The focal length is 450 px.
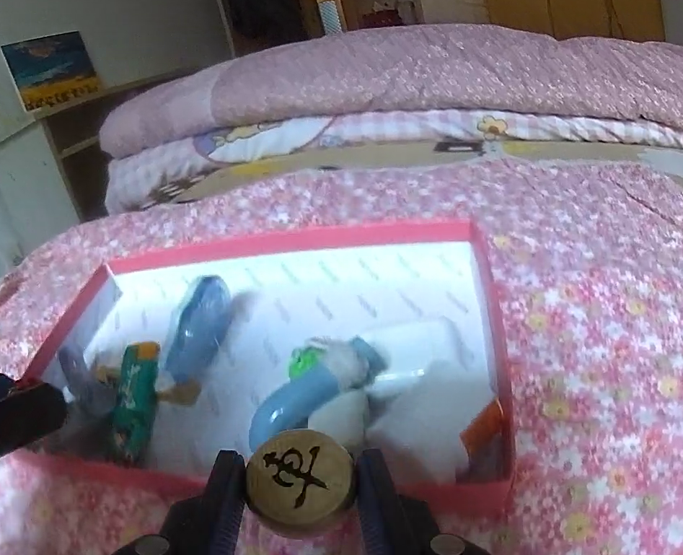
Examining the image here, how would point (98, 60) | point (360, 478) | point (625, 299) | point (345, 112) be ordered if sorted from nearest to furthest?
1. point (360, 478)
2. point (625, 299)
3. point (345, 112)
4. point (98, 60)

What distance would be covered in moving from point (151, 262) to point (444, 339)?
22.8cm

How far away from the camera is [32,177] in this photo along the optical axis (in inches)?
47.97

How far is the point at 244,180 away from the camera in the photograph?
67.5cm

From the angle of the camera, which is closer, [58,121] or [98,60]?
[58,121]

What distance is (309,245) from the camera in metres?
0.30

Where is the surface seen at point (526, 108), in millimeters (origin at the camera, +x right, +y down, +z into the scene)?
(304, -285, 650)

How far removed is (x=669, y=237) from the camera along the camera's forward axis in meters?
0.32

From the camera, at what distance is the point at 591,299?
0.785 ft

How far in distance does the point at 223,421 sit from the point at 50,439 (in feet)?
0.33

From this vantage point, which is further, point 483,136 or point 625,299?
point 483,136

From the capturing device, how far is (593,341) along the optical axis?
0.22m

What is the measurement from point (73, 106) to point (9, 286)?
3.622ft

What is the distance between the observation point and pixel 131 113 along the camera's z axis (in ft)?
2.67

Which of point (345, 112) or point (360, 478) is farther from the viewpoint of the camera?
point (345, 112)

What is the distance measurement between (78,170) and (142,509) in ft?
4.68

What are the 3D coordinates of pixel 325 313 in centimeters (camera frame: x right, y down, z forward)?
(-1.0, 2.2, 26.8)

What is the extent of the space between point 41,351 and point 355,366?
21.7cm

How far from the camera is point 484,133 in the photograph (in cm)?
68.5

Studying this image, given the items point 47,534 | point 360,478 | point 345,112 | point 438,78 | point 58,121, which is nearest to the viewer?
point 360,478

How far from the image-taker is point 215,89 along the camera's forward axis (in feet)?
2.47

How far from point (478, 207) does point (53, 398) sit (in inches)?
14.81

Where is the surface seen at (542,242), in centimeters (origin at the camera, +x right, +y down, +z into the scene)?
(16.2, -3.2, 33.2)
